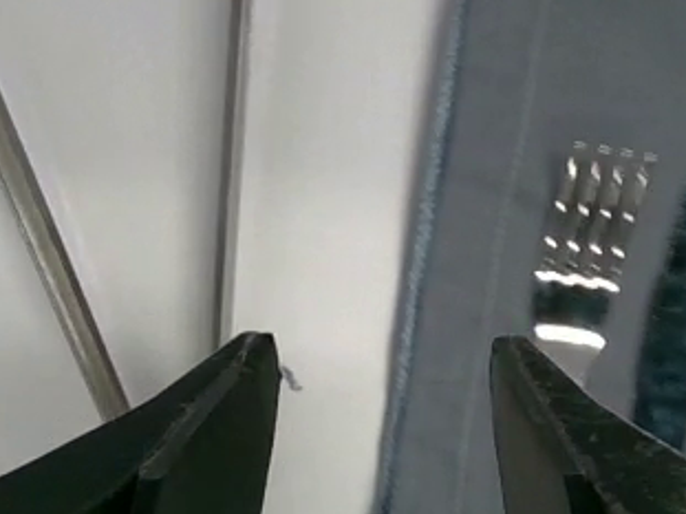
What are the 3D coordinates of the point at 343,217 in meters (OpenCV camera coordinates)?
(0.000, -0.011, 0.250)

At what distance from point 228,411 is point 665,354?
17.1cm

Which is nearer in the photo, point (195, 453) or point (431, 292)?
point (195, 453)

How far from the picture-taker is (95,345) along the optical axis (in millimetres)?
258

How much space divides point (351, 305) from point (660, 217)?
0.093 metres

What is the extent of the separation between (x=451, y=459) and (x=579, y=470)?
0.170 meters

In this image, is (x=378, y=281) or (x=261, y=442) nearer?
(x=261, y=442)

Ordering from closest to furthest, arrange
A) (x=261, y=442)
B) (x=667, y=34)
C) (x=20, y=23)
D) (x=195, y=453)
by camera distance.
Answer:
(x=195, y=453) → (x=261, y=442) → (x=667, y=34) → (x=20, y=23)

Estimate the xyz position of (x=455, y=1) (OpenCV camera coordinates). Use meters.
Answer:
(0.032, -0.072, 0.241)

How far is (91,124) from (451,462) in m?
0.143

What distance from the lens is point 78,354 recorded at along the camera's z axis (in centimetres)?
25.9

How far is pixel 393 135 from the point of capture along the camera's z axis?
247 mm

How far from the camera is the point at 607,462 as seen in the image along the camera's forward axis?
87 mm

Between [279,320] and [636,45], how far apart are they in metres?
0.128

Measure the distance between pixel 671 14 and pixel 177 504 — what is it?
7.85 inches

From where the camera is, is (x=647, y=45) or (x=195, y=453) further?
(x=647, y=45)

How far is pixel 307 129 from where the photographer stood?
25.0 centimetres

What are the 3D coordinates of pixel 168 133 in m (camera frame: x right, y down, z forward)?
(-0.050, -0.035, 0.252)

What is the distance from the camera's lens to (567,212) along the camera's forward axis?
242 millimetres

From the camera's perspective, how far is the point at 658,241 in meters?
0.244

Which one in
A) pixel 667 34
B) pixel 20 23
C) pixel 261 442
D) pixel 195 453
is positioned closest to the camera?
pixel 195 453

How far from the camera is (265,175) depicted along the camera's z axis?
0.825ft

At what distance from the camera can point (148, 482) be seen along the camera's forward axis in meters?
0.086
